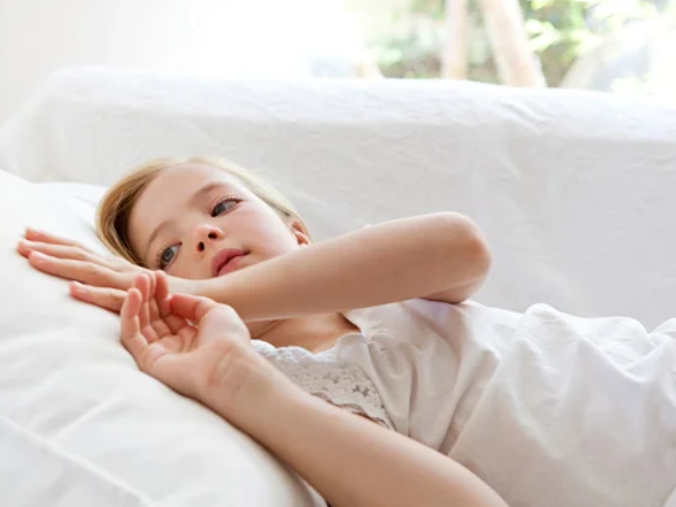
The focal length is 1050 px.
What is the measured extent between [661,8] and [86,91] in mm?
2143

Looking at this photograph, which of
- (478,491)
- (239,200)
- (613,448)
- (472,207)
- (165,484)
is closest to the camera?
(165,484)

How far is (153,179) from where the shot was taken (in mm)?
1243

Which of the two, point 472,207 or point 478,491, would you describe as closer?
point 478,491

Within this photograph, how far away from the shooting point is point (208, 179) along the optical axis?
1201mm

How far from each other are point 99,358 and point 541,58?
2.87 m

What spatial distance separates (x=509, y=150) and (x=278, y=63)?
62.9 inches

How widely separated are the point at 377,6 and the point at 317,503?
284 centimetres

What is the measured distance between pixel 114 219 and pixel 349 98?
0.54 m

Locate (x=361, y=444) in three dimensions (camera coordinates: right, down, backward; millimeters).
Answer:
(18, 146, -802)

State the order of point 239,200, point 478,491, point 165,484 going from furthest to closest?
point 239,200 > point 478,491 > point 165,484

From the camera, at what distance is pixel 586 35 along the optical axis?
3.30m

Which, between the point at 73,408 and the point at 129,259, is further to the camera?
the point at 129,259

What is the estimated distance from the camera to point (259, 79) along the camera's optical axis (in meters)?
1.72

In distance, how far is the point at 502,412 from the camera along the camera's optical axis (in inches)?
38.7

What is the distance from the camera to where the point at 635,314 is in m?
1.54

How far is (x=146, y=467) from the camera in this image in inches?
26.5

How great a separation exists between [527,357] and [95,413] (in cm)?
48

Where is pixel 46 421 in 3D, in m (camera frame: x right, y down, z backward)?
(-0.20, 0.11, -0.71)

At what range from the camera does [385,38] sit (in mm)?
3476

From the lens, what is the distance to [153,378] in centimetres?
80

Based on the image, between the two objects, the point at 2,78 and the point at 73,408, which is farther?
the point at 2,78

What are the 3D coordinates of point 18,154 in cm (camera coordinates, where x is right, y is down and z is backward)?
(-51, -16, -167)
